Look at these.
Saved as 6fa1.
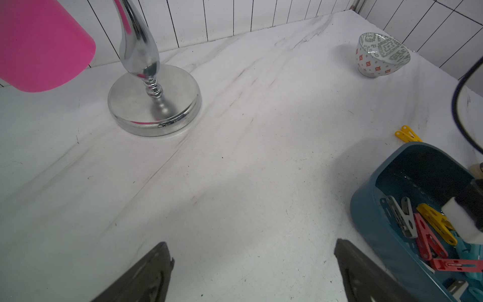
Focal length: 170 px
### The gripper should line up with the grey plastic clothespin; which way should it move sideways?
right

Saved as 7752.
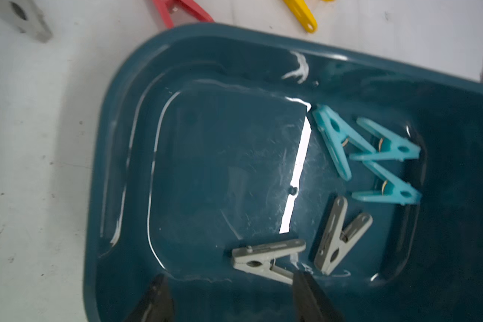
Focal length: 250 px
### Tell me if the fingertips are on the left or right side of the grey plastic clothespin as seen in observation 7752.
right

